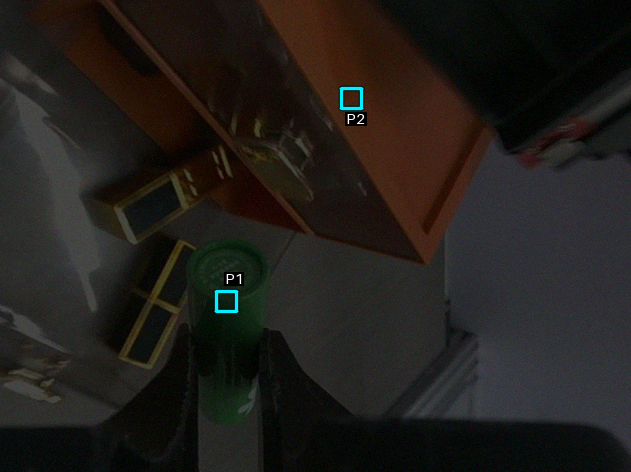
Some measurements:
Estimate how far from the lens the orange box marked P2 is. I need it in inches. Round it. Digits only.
7

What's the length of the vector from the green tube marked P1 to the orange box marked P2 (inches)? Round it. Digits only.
4

